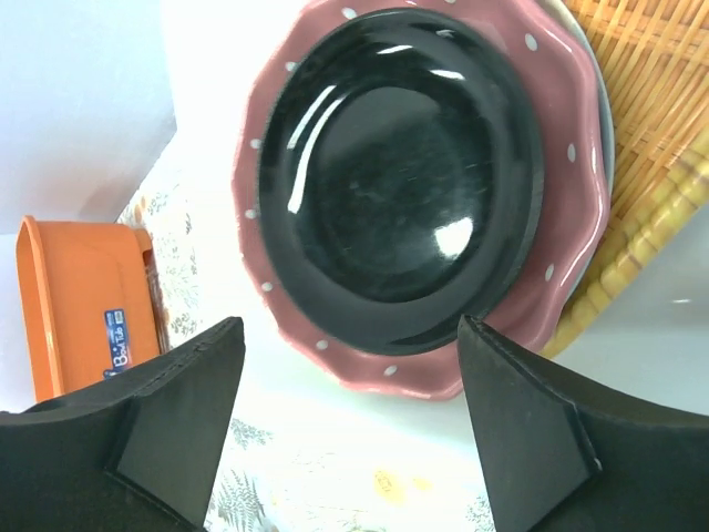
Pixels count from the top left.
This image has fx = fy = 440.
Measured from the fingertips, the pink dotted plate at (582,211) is 9.3 centimeters away.
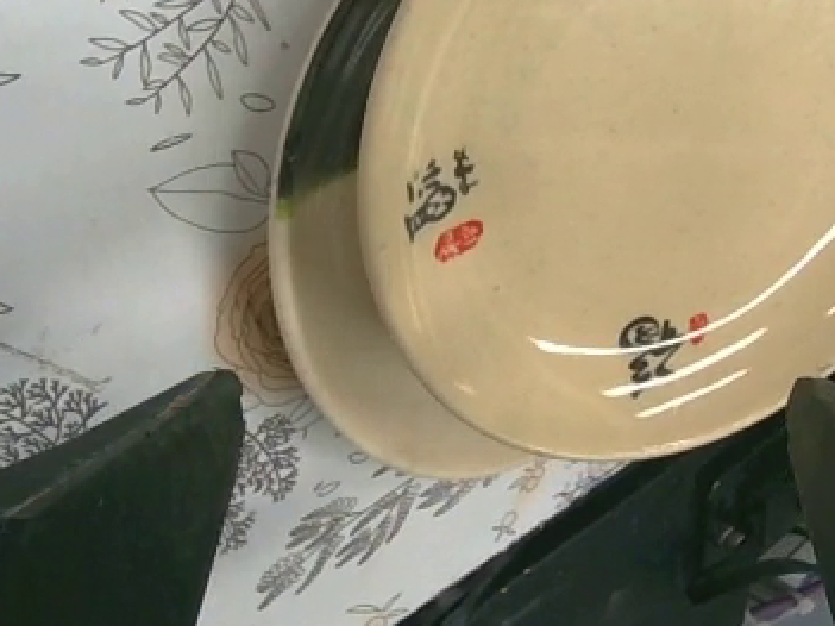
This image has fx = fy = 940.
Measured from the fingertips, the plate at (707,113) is 8.8 centimeters away.
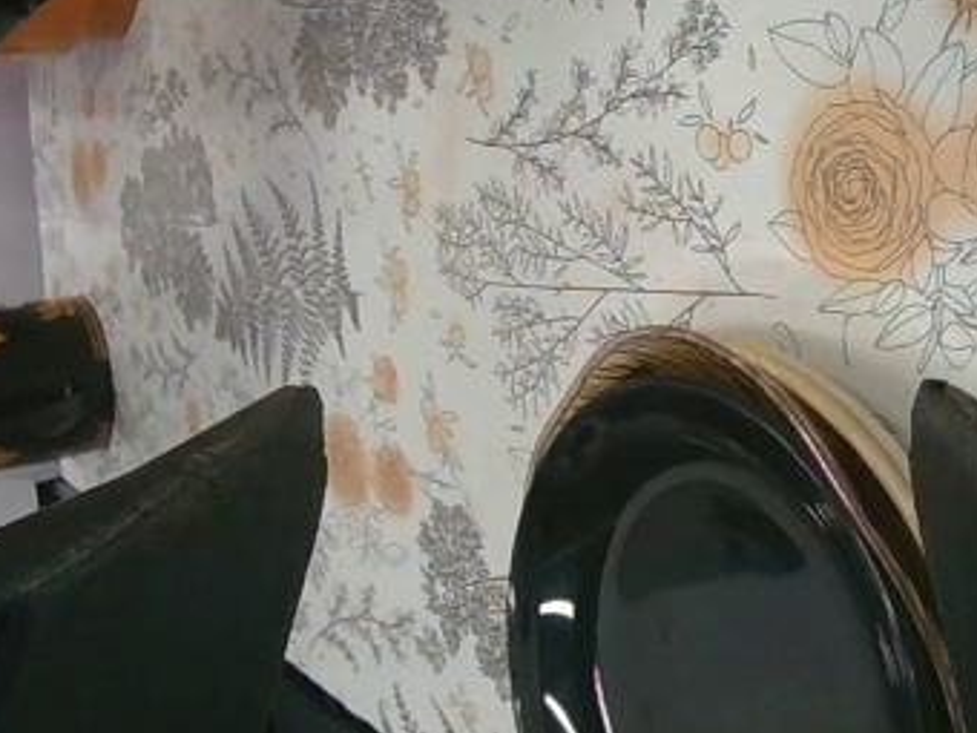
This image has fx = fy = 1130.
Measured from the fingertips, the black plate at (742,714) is 14.5 centimeters away.
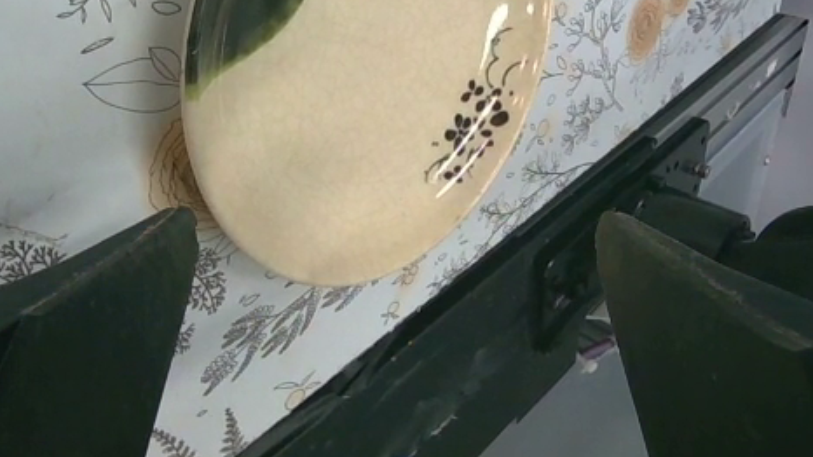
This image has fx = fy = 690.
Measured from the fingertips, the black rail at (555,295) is 25.1 centimeters away.
